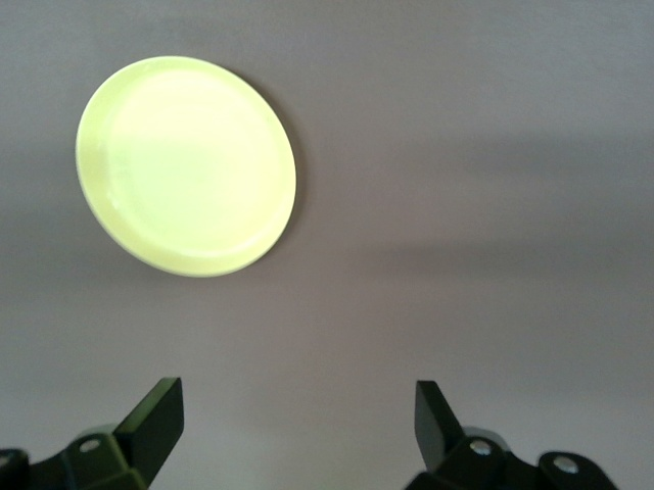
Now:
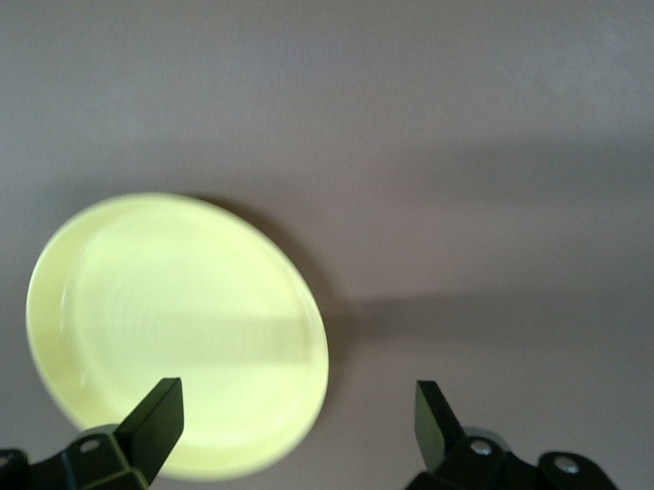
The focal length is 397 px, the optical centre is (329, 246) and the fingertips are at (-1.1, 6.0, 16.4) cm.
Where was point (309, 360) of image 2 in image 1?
[279, 198]
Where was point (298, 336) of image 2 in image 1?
[277, 181]
